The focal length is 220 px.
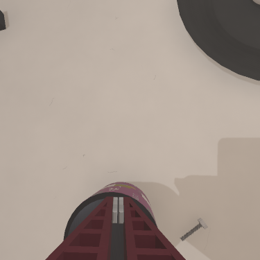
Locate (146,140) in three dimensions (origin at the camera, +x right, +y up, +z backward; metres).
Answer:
(0.021, -0.013, -0.288)

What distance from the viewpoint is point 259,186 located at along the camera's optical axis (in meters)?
0.276

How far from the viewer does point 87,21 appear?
317 millimetres

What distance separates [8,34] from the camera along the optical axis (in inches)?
12.51

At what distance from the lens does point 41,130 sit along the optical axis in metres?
0.294

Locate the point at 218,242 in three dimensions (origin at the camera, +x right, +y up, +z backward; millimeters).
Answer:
(101, -128, -268)

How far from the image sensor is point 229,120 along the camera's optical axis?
0.946 feet

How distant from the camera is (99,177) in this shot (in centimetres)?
28.2

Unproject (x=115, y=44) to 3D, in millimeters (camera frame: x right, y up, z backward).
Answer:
(-21, 123, -309)

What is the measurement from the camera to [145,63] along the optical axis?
0.303m

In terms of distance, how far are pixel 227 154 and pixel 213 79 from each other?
98 mm

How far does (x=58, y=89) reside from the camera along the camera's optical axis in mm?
302

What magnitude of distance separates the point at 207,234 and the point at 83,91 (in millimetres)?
234

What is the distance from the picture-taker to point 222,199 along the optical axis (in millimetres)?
275
